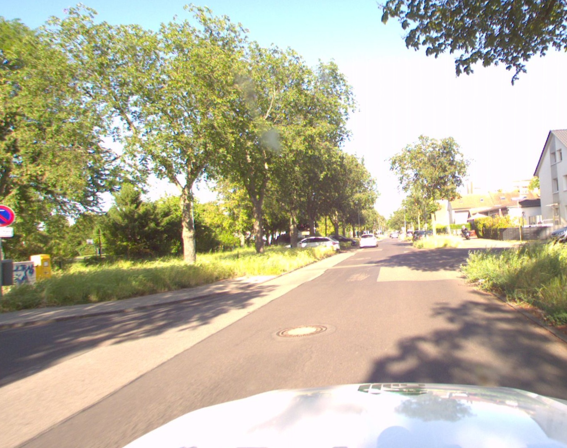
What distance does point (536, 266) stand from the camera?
25.6 feet

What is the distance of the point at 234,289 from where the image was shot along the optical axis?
13904mm

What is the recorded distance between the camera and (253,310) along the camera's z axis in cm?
913

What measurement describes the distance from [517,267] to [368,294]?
3.61 meters

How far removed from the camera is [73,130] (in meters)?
16.2

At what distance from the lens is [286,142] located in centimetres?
2400

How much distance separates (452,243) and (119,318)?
24.5m

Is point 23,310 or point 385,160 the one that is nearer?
point 23,310

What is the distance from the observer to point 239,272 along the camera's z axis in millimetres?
18471

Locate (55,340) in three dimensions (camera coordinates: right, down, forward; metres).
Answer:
(-3.66, 1.94, 8.12)

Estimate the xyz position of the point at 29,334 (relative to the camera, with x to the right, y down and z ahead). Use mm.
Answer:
(-4553, 2061, 9188)

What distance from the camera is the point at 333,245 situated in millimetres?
34571

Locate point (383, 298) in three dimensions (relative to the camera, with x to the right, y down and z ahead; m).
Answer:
(2.28, 1.65, 8.96)

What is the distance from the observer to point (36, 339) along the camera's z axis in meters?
8.52

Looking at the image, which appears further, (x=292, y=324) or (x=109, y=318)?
(x=109, y=318)

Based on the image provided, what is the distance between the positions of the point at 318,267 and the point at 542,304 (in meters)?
15.4

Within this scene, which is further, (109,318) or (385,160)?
(385,160)

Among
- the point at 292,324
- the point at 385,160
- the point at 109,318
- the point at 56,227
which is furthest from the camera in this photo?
the point at 56,227

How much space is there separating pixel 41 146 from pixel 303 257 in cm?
1237

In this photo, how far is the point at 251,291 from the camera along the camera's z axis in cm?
1291

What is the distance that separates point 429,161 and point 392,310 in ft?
98.7

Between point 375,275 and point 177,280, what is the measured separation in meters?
6.60

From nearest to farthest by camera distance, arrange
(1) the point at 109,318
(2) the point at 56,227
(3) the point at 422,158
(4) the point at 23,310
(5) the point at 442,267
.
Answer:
(1) the point at 109,318
(4) the point at 23,310
(5) the point at 442,267
(3) the point at 422,158
(2) the point at 56,227
